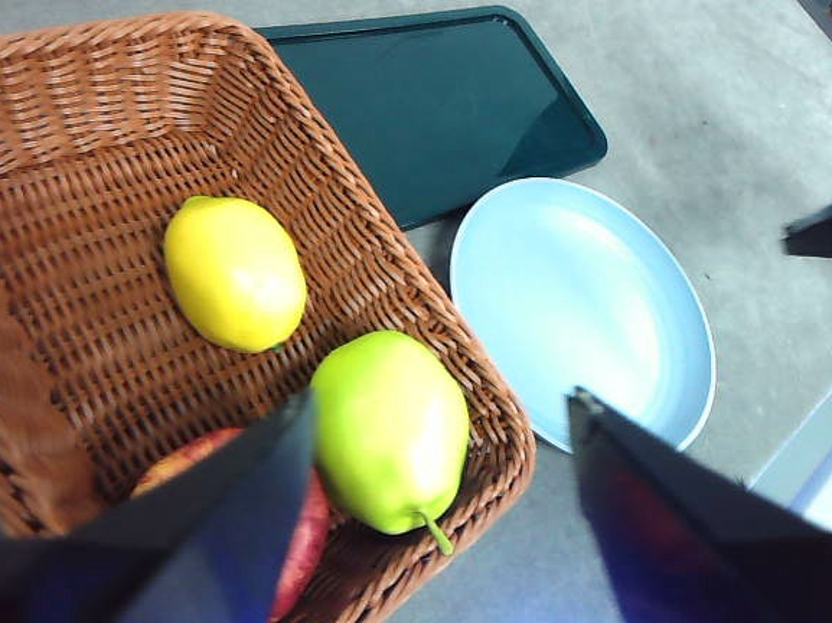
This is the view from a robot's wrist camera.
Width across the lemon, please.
58 mm
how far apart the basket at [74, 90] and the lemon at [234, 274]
131 mm
